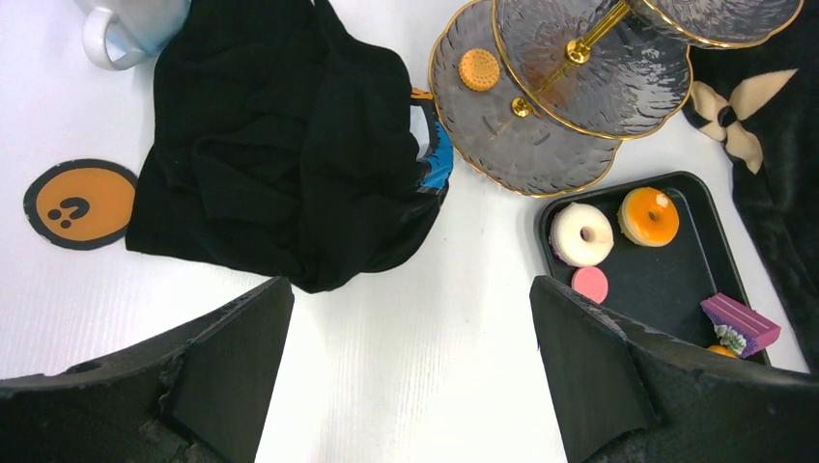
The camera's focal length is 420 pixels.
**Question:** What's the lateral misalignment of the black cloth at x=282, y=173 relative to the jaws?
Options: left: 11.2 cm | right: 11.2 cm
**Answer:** left: 11.2 cm

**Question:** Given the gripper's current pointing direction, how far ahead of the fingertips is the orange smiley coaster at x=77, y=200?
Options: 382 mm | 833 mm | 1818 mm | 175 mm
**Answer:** 175 mm

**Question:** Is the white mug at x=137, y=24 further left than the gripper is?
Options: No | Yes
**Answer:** Yes

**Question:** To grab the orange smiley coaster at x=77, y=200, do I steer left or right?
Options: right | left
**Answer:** left

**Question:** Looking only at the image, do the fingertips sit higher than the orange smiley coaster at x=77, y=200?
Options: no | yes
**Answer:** no

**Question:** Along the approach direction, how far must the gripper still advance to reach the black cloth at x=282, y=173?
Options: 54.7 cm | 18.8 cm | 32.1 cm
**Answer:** 18.8 cm

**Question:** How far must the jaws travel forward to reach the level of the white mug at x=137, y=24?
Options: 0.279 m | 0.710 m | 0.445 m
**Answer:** 0.279 m

